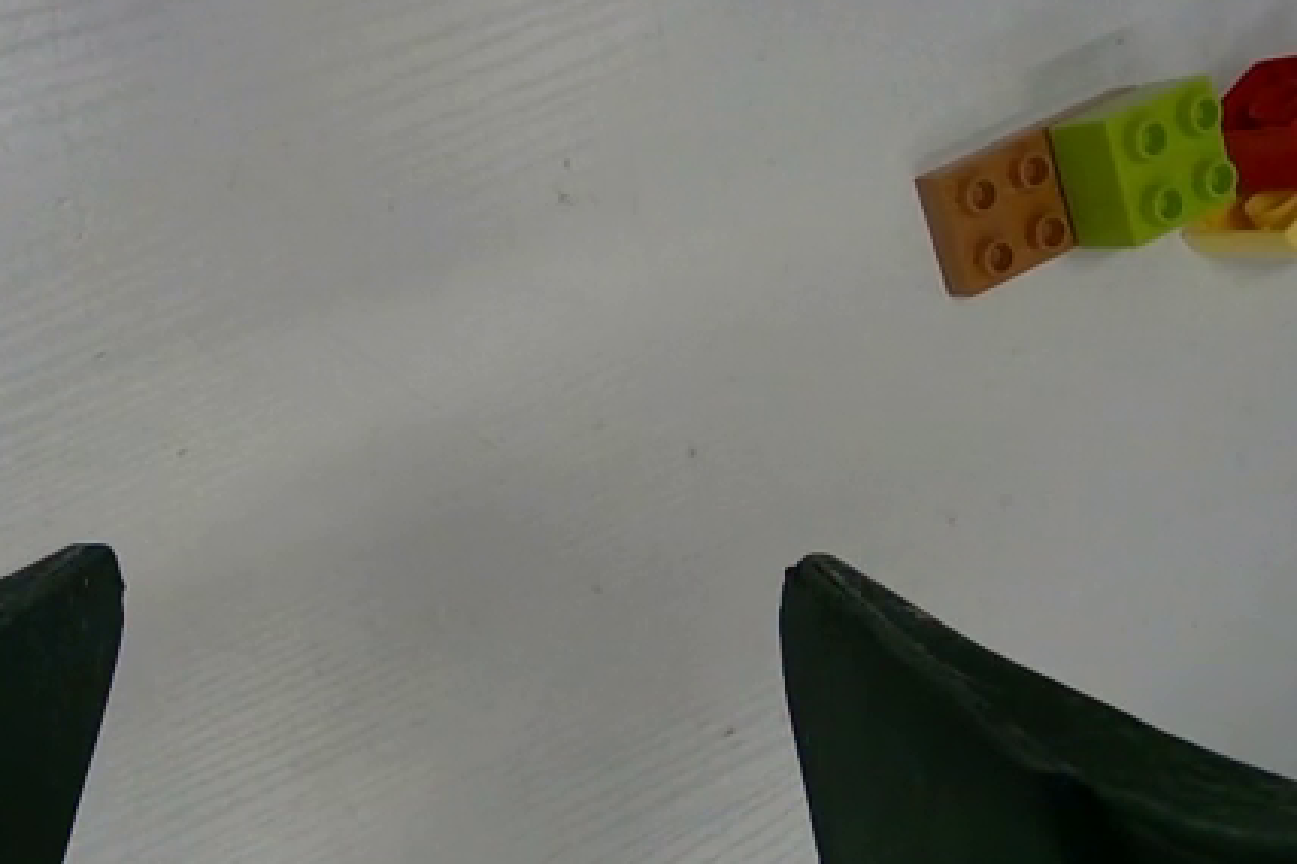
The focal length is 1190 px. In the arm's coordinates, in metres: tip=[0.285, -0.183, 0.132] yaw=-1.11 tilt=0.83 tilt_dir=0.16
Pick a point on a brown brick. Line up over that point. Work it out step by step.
Brown brick: pixel (998, 216)
Spot straight below the gripper: (299, 465)
Gap right in the image: about 0.169 m
Gap up in the image: about 0.057 m
Image right, in the arm's axes = (cos(yaw), sin(yaw)) = (cos(-1.11), sin(-1.11)) = (0.445, -0.896)
Image up, in the arm's axes = (-sin(yaw), cos(yaw)) = (0.896, 0.445)
Move = gap right * image right + gap up * image up = 0.169 * (0.445, -0.896) + 0.057 * (0.896, 0.445) = (0.126, -0.126) m
New position = tip + move = (0.285, -0.183) + (0.126, -0.126) = (0.411, -0.309) m
Distance to move = sqrt(0.126^2 + (-0.126)^2) = 0.178 m
Already lined up (within 0.02 m)? 0.178 >= 0.02, so no
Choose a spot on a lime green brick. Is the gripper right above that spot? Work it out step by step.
Lime green brick: pixel (1143, 162)
Spot straight below the gripper: (299, 465)
Gap right in the image: about 0.191 m
Gap up in the image: about 0.068 m
Image right, in the arm's axes = (cos(yaw), sin(yaw)) = (cos(-1.11), sin(-1.11)) = (0.445, -0.896)
Image up, in the arm's axes = (-sin(yaw), cos(yaw)) = (0.896, 0.445)
Move = gap right * image right + gap up * image up = 0.191 * (0.445, -0.896) + 0.068 * (0.896, 0.445) = (0.146, -0.141) m
New position = tip + move = (0.285, -0.183) + (0.146, -0.141) = (0.431, -0.324) m
Distance to move = sqrt(0.146^2 + (-0.141)^2) = 0.203 m
Lined up (within 0.02 m)? 0.203 >= 0.02, so no
